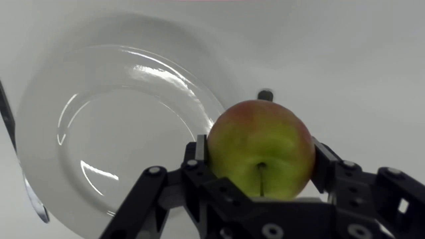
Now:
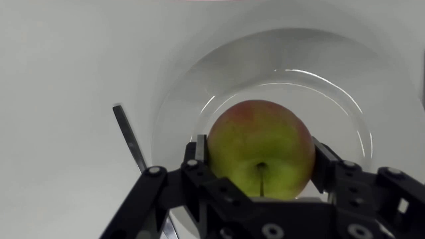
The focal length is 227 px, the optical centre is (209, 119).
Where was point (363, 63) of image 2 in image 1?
[202, 94]
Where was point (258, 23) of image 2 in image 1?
[132, 36]
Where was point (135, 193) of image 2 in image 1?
on the gripper
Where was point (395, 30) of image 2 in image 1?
[239, 72]
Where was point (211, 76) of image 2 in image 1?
[79, 74]
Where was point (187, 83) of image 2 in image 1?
[55, 75]
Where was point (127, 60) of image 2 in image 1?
[9, 39]
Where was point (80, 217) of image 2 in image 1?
out of view
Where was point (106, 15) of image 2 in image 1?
out of view
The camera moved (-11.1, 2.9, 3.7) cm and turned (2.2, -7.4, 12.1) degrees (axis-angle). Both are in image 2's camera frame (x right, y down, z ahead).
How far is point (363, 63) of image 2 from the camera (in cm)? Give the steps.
In image 1: (202, 94)
Lens distortion: small
Without the rotation = (202, 94) rotated by (-2.2, 7.4, -12.1) degrees = (227, 102)
Disparity in x = 227 - 363 = -136 px
Pixels from centre = 227 - 209 = 18 px
Depth = (focal length × move right - pixels from centre × move ahead) / disparity = (227 × (-11.1) - 18 × 3.7) / (-136) = (-2519.7 - 66.6) / (-136) = -2586.3 / (-136) = 19.0 cm
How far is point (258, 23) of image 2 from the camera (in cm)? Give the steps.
In image 1: (132, 36)
Lens distortion: small
Without the rotation = (132, 36) rotated by (-2.2, 7.4, -12.1) degrees = (150, 63)
Disparity in x = 150 - 258 = -108 px
Pixels from centre = 150 - 209 = -59 px
Depth = (focal length × move right - pixels from centre × move ahead) / disparity = (227 × (-11.1) - (-59) × 3.7) / (-108) = (-2519.7 - (-218.3)) / (-108) = -2301.4 / (-108) = 21.3 cm
